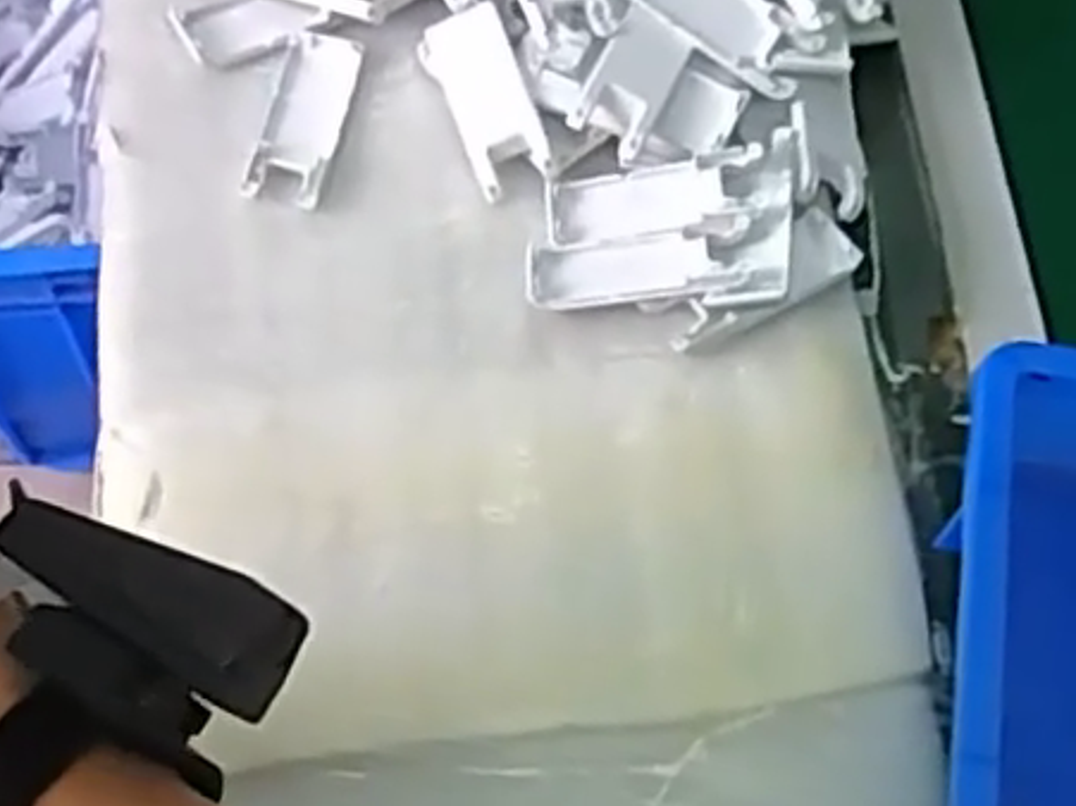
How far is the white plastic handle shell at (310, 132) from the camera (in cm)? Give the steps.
Endpoints: (336, 35), (279, 198)
Actual size ≈ 8.7 cm
Size in pixels = √((336 − 279)² + (198 − 35)²) = 173 px
Focal length ≈ 1420 px
Depth = focal length × actual size / size in pixels = 1420 × 8.7 / 173 = 71.4 cm
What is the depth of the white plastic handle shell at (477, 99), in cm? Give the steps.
Endpoints: (464, 7), (542, 175)
Actual size ≈ 9.2 cm
Size in pixels = √((542 − 464)² + (175 − 7)²) = 185 px
Depth = focal length × actual size / size in pixels = 1420 × 9.2 / 185 = 70.6 cm
